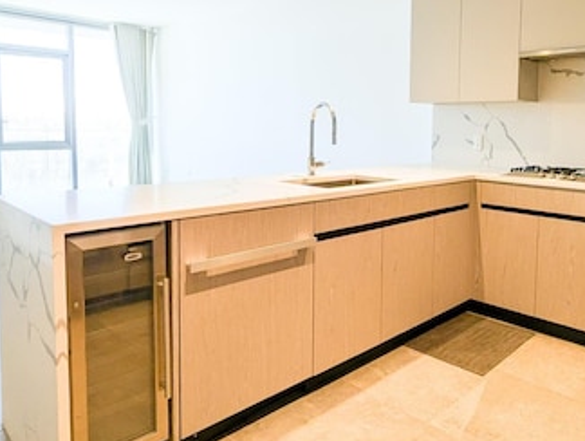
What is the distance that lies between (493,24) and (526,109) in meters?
0.68

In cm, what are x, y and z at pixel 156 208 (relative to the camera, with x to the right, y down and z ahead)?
(-45, -6, 180)

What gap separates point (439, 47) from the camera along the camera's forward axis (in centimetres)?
329

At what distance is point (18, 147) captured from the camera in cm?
748

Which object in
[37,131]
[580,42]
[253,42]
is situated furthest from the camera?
[37,131]

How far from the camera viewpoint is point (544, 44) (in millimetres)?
2698

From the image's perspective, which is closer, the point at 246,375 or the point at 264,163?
the point at 246,375

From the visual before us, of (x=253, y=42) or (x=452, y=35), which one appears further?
(x=253, y=42)

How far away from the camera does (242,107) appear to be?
6.33 m

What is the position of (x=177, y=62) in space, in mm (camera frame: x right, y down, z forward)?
(-1721, -2510, 7663)

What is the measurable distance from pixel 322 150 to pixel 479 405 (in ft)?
10.8

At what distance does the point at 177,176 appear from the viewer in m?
8.06

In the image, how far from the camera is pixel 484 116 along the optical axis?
3.46 m

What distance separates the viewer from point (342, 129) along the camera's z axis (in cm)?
484

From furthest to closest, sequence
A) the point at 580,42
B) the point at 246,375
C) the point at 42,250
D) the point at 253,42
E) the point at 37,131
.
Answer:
the point at 37,131 > the point at 253,42 > the point at 580,42 > the point at 246,375 > the point at 42,250

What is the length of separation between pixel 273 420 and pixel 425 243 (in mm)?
1209

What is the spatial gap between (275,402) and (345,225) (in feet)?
2.74

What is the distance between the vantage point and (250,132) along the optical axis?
20.6 feet

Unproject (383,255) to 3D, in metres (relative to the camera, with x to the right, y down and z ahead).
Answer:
(0.50, 0.18, 2.54)

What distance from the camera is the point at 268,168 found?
240 inches

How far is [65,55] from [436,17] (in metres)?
6.32

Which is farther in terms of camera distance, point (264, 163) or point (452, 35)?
point (264, 163)

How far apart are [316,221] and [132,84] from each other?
6.87 meters
